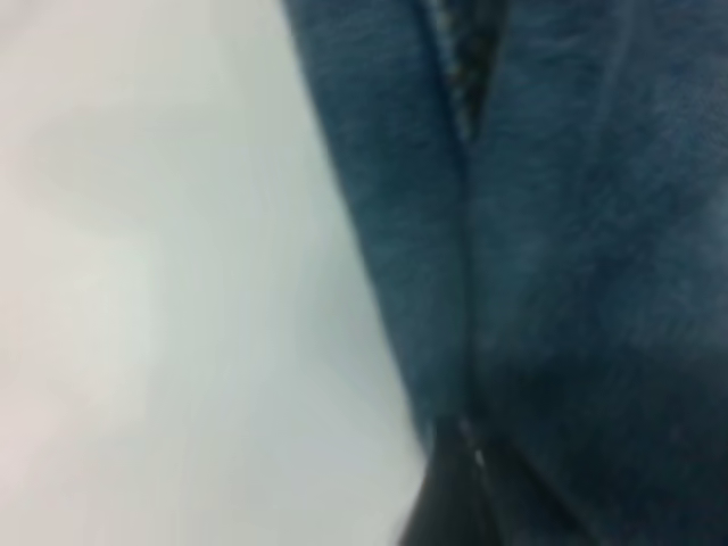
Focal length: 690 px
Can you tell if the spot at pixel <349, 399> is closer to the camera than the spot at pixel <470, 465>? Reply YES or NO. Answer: NO
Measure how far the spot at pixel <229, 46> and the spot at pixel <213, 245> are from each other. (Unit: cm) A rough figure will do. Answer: around 5 cm
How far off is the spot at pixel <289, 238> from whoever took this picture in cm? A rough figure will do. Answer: around 18 cm
